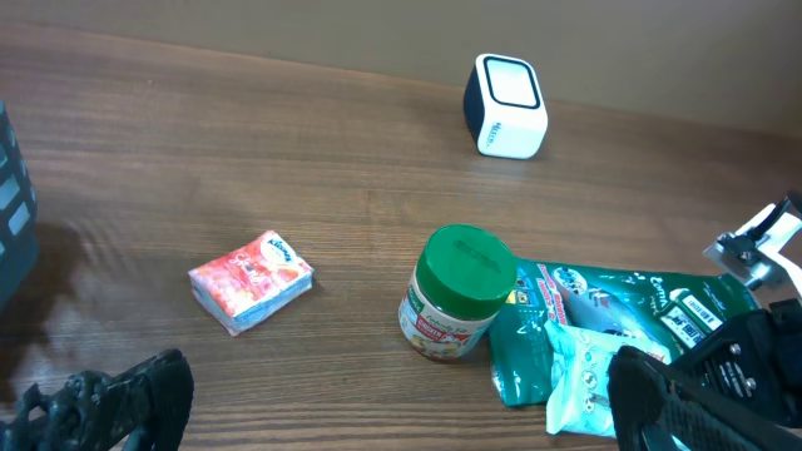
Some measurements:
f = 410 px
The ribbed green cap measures 6.0 cm across.
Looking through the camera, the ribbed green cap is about 26.7 cm away.
